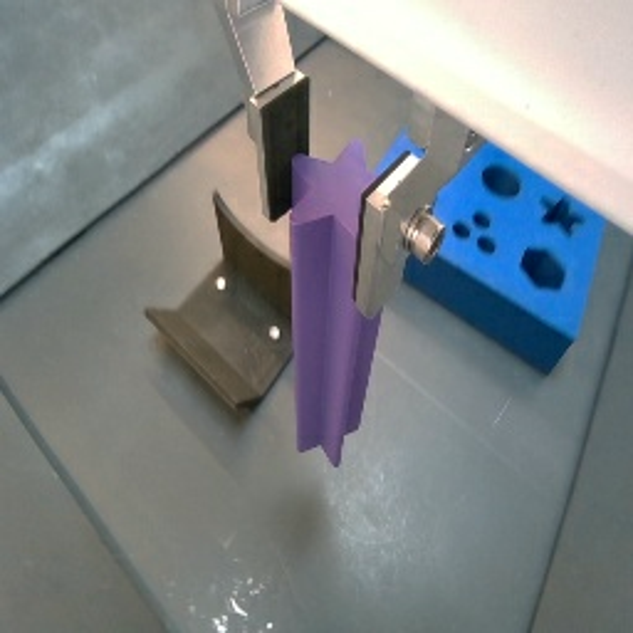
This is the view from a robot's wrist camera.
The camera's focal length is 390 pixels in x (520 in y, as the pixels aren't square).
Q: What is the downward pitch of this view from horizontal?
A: Approximately 54 deg
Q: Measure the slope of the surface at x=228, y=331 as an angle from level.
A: Approximately 0 deg
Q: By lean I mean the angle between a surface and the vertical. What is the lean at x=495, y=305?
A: Approximately 1 deg
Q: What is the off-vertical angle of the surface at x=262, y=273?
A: Approximately 2 deg
